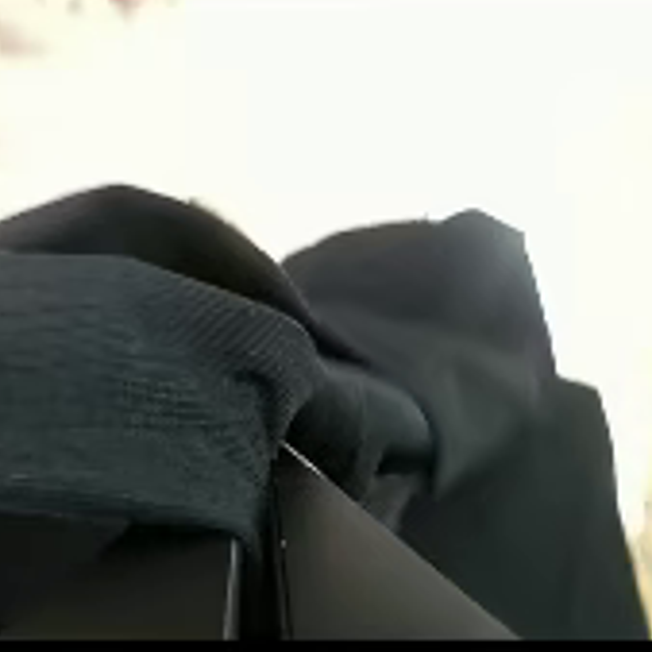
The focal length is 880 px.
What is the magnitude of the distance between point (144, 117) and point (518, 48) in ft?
0.893

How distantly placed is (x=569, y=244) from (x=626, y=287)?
0.044 metres

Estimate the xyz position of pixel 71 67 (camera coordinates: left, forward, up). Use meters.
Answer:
(0.196, 0.676, 0.199)

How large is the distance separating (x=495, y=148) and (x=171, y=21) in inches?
10.38

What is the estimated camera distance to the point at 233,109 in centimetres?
64.8

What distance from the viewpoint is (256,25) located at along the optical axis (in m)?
0.676

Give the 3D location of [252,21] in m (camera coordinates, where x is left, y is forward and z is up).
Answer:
(0.056, 0.678, 0.231)

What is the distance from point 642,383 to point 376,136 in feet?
0.788

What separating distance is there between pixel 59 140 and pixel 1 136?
4.8 centimetres

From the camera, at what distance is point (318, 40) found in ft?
2.150

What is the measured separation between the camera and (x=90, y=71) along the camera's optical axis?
673 millimetres

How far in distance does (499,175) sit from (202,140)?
8.31 inches

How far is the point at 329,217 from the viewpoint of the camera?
612 millimetres

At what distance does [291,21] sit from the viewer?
66.6 centimetres

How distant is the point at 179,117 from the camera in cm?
65.8

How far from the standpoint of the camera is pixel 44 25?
68.8 centimetres

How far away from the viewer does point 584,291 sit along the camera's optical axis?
0.576 metres

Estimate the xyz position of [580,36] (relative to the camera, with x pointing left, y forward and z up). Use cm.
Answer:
(-17.1, 62.6, 19.5)
